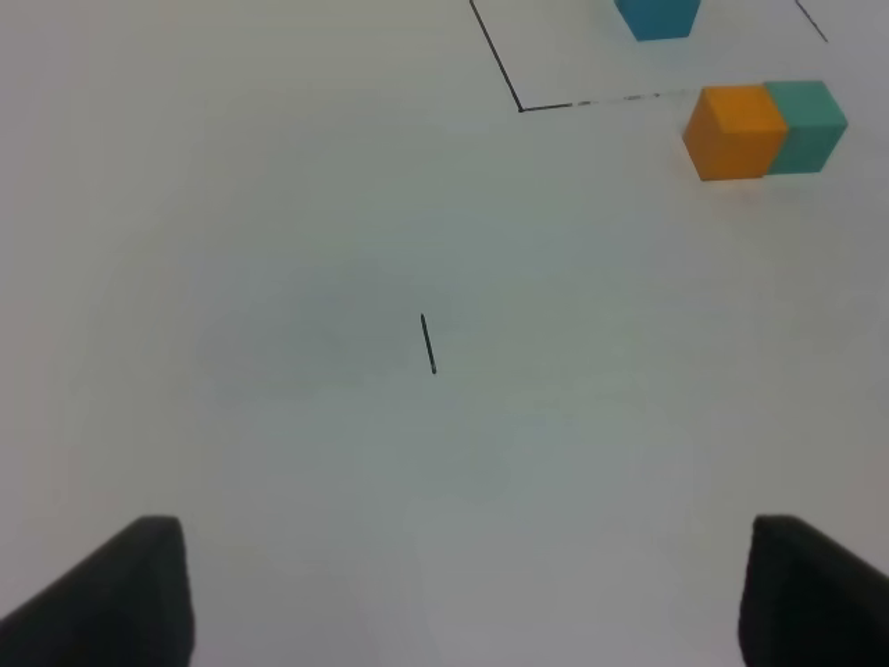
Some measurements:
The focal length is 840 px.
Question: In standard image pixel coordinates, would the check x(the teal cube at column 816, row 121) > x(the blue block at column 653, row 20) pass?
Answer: Yes.

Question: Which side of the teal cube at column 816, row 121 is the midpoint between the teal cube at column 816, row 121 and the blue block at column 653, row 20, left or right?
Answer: Left.

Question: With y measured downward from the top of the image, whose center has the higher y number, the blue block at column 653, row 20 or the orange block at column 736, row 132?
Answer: The orange block.

